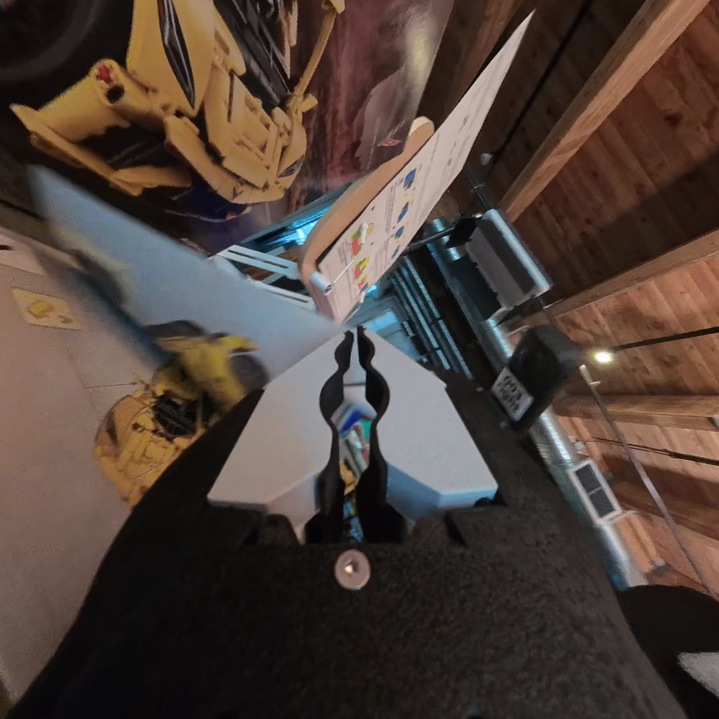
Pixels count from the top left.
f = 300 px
The depth of the point at (624, 82) is 2.0m.
The point at (603, 117) has a depth from the camera of 2.3m.
The z-distance from the camera to the point at (551, 264) is 3.5m.
Out of the point at (231, 309) and the point at (451, 128), closest to the camera is the point at (231, 309).
From the viewpoint of this photo, the point at (274, 402) is 0.1m away.
Along the camera's viewing axis, the point at (672, 339) is 2.6m out.
A string stretched from the point at (551, 264) to the point at (624, 82) would measure 1.7m.
